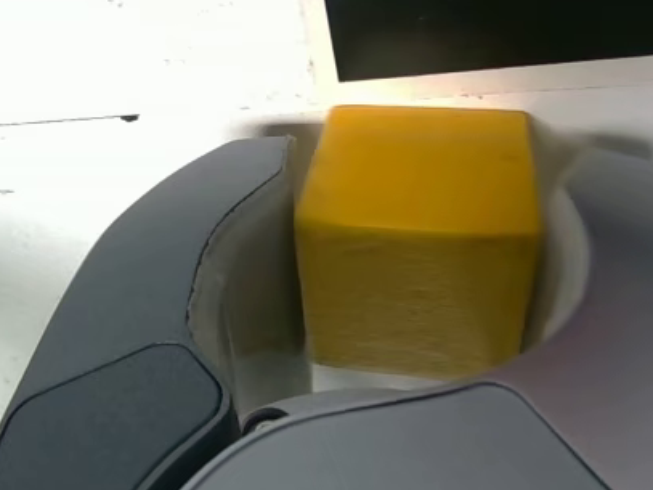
1. Point x=368, y=449 and point x=74, y=97: which is further from the camera? Use a full sentence.
In terms of distance to the camera, between point x=368, y=449 and point x=74, y=97 the larger belongs to point x=74, y=97.
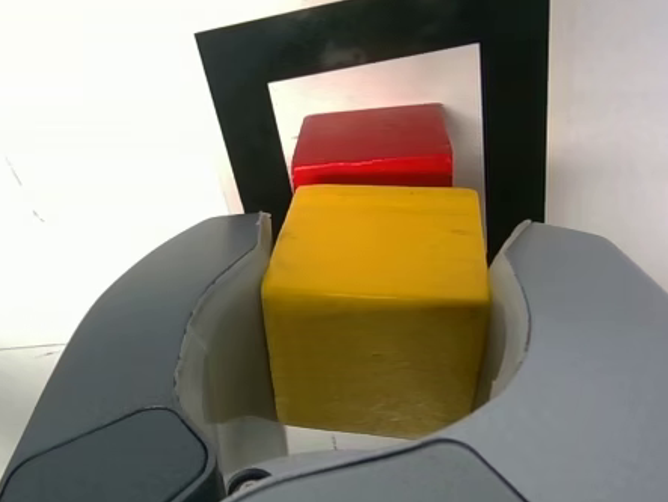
2. Point x=169, y=160 and point x=436, y=162: which is further from the camera? Use a full sentence.
In terms of distance to the camera, between point x=169, y=160 and point x=436, y=162 the larger belongs to point x=169, y=160.
